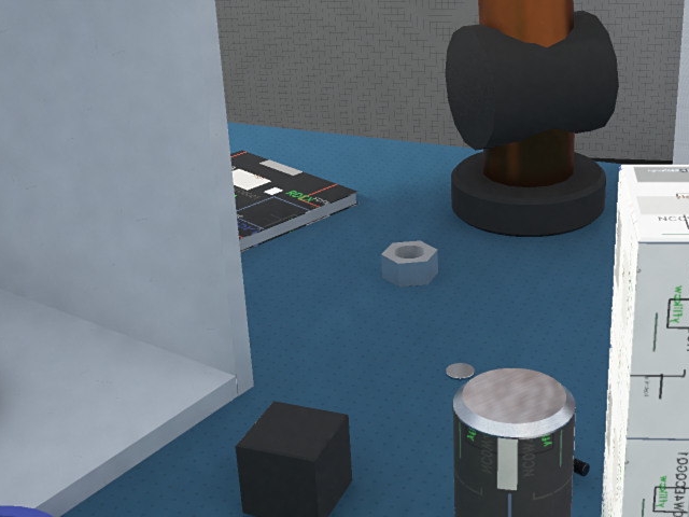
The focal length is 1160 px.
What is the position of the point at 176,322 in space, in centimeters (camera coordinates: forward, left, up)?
(77.9, 11.2, -4.3)

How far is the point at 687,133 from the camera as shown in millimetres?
2827

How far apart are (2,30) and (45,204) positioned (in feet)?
0.399

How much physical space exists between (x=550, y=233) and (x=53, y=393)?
0.428 m

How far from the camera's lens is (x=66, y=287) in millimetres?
843

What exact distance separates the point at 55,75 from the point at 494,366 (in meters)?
0.346

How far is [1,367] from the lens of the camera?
0.788m

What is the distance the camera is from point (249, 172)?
1.102m

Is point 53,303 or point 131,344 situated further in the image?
point 53,303

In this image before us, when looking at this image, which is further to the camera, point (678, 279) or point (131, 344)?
point (131, 344)

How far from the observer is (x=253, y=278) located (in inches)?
36.43

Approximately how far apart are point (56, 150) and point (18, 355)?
0.468 ft

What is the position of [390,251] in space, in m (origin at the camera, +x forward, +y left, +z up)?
(0.909, -0.036, 0.005)

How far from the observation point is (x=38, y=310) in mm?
861

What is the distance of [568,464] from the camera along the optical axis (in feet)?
1.643

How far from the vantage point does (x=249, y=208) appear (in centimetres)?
102.4
